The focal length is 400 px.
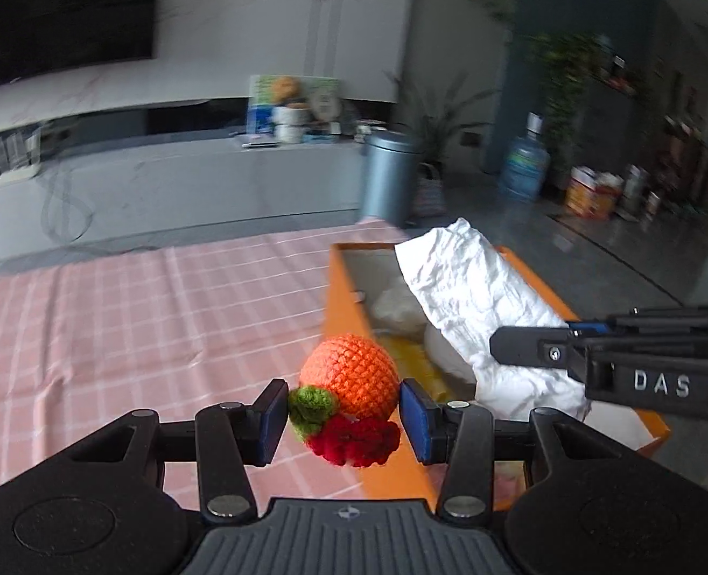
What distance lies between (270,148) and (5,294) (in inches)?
51.04

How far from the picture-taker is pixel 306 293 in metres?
0.532

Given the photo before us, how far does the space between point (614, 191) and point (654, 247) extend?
1.657ft

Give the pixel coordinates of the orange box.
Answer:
(346, 304)

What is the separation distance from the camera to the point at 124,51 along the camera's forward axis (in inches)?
46.12

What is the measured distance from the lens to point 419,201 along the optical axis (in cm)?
185.2

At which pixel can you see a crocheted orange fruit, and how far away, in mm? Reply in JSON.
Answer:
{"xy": [350, 374], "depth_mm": 141}

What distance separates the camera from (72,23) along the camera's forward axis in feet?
3.251

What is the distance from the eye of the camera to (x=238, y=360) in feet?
1.348

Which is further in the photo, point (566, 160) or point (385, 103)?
point (566, 160)

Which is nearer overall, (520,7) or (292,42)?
(292,42)

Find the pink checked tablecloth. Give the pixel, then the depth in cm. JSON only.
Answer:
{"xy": [93, 322], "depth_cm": 41.9}

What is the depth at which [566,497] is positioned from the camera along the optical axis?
0.057 meters

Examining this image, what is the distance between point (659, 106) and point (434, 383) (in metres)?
4.746

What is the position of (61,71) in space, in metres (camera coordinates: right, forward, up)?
(-1.135, 1.079, 0.849)

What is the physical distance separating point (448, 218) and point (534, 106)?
1.264 m

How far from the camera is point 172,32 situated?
1287 mm

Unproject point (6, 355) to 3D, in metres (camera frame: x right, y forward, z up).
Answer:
(-0.412, 0.338, -0.079)

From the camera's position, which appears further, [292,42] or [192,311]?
[292,42]

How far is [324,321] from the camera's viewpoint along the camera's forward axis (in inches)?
18.08
